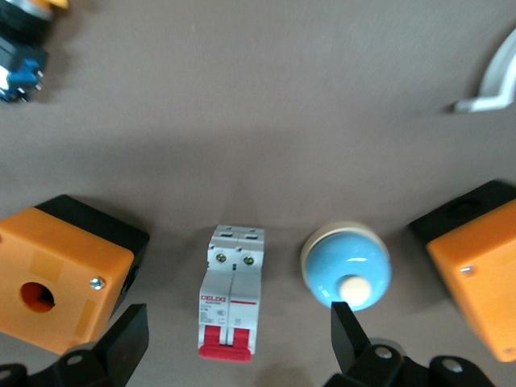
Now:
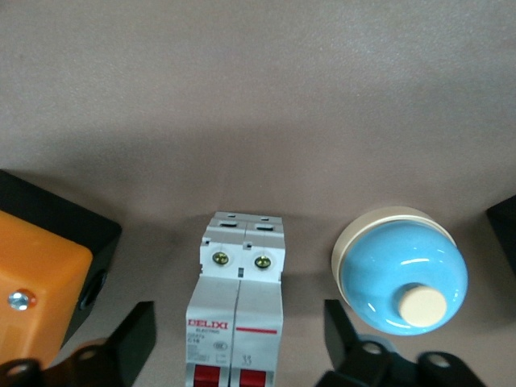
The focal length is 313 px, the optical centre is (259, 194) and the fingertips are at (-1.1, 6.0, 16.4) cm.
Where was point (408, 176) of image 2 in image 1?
[354, 198]
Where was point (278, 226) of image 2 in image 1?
[261, 235]
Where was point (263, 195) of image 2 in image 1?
[251, 212]
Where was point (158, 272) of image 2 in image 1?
[176, 268]
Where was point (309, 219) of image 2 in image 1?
[283, 231]
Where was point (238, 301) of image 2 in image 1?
[232, 285]
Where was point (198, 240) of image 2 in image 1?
[206, 245]
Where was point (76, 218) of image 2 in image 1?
[119, 229]
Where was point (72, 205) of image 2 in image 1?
[116, 221]
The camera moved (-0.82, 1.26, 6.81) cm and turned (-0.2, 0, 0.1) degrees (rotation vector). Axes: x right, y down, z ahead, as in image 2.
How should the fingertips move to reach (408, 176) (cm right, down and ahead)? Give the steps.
Same point in image 1: (354, 198)
Lens distortion: small
Corrected for the turn = (354, 198) rotated by (0.2, 0, -0.1) degrees = (354, 197)
Shift in x = 354 - 408 = -54 px
Pixels from centre = 354 - 259 = 95 px
Depth = (focal length * move right - pixels from centre * move ahead) / shift = (313 * (-0.82) - 95 * 6.81) / (-54) = (-256.66 - 646.95) / (-54) = -903.61 / (-54) = 16.7 cm
Right of the camera = (x - centre x) * depth / focal length = (408 - 259) * 16.7 / 313 = 7.9 cm
Down from the camera = (y - centre y) * depth / focal length = (176 - 194) * 16.7 / 313 = -1.0 cm
From the fingertips = (right, down, depth) - fingertips = (7.9, -1.0, 16.7) - (-1.1, 6.0, 16.4) = (9.0, -7.0, 0.3) cm
Would closing now pinch that exact spot? no
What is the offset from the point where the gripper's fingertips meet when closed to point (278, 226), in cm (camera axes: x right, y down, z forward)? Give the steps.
Same point in image 1: (261, 235)
Lens distortion: small
Corrected for the turn = (261, 235) rotated by (0.2, 0, -0.1) degrees = (261, 234)
Shift in x = 261 - 278 = -17 px
Pixels from centre = 261 - 259 = 2 px
Depth = (focal length * move right - pixels from centre * move ahead) / shift = (313 * (-0.82) - 2 * 6.81) / (-17) = (-256.66 - 13.62) / (-17) = -270.28 / (-17) = 15.9 cm
Right of the camera = (x - centre x) * depth / focal length = (278 - 259) * 15.9 / 313 = 1.0 cm
Down from the camera = (y - centre y) * depth / focal length = (226 - 194) * 15.9 / 313 = 1.6 cm
From the fingertips = (right, down, depth) - fingertips = (1.0, 1.6, 15.9) - (-1.1, 6.0, 16.4) = (2.1, -4.4, -0.5) cm
Would closing now pinch that exact spot? no
